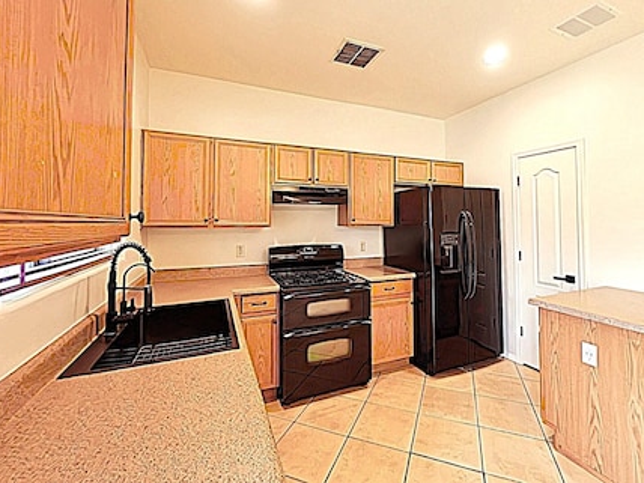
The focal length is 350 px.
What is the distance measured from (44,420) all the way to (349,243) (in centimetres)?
311

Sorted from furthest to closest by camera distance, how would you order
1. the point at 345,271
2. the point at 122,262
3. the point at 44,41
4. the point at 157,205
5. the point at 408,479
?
the point at 345,271, the point at 157,205, the point at 122,262, the point at 408,479, the point at 44,41

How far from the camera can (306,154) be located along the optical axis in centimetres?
323

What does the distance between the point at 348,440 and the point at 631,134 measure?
117 inches

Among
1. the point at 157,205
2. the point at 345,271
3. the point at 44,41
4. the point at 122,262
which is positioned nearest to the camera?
the point at 44,41

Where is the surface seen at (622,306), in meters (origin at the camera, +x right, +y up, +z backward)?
(1.77, -0.38, -1.93)

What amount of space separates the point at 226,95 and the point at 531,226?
10.4 ft

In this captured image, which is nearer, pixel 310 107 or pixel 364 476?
pixel 364 476

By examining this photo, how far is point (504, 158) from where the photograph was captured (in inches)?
136

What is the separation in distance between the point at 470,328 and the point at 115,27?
3390 millimetres

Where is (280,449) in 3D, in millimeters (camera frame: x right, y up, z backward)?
(-252, -1312, -2214)

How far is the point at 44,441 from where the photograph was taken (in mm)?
776

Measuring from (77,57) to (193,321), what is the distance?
62.2 inches

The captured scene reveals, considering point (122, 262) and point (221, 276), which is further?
point (221, 276)

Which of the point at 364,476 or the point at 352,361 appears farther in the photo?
the point at 352,361

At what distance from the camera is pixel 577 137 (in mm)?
2772

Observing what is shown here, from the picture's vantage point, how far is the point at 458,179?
3.93m

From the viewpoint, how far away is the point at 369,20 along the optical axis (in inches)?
91.3

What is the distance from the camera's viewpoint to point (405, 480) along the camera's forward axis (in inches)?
73.6

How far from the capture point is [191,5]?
222 cm

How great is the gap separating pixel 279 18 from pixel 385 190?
1.81 meters

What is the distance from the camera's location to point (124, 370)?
116 cm

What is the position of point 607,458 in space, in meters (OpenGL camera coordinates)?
(1.53, -1.16, -1.76)
